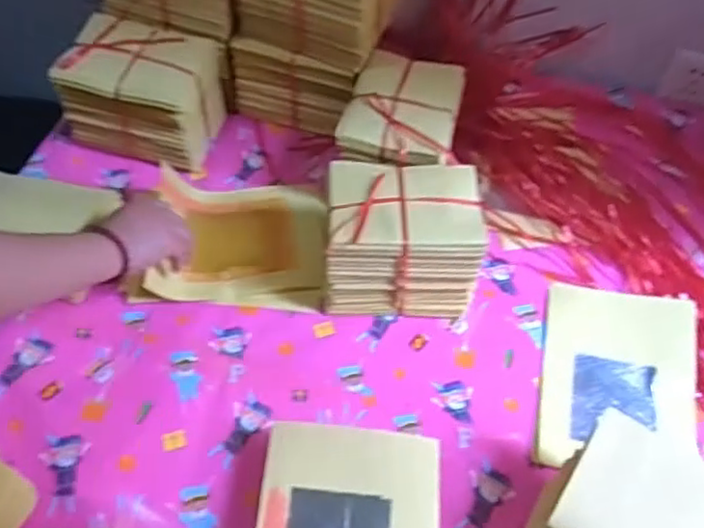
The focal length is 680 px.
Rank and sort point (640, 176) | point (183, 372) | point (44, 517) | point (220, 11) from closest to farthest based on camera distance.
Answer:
1. point (44, 517)
2. point (183, 372)
3. point (220, 11)
4. point (640, 176)

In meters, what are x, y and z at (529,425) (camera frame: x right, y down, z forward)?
(0.186, 0.169, 0.708)

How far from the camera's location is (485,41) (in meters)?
0.997

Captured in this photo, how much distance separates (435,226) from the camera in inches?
27.11

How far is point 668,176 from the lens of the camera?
35.56 inches

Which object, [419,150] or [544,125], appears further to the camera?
[544,125]

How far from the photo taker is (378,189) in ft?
2.345

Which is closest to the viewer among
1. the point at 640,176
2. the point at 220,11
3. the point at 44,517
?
the point at 44,517

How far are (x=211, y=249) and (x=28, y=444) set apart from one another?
0.968 feet

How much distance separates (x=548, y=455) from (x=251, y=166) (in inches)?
20.16

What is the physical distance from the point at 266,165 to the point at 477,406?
421mm

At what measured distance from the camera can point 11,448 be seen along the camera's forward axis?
0.660m

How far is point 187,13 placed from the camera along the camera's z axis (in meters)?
0.832

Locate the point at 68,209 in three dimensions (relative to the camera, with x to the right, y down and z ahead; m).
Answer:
(-0.342, -0.066, 0.817)

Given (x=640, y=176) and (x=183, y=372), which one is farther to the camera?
(x=640, y=176)

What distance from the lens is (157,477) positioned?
0.650 metres

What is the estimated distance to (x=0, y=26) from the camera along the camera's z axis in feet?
4.301

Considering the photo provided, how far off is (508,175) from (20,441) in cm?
65.2

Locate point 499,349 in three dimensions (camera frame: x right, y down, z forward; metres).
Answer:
(0.167, 0.097, 0.766)

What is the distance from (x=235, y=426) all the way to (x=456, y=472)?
22.7 cm

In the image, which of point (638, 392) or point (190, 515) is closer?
point (190, 515)

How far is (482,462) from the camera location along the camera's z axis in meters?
0.681

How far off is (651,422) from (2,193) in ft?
2.475
